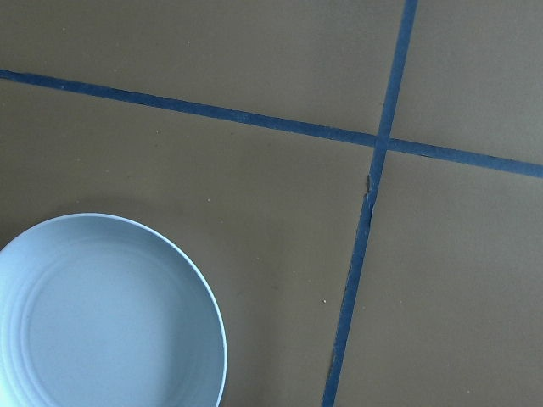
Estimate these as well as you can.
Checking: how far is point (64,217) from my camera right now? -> Approx. 0.330 m
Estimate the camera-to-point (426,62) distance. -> Approx. 0.329 m
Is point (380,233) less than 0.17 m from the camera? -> Nope
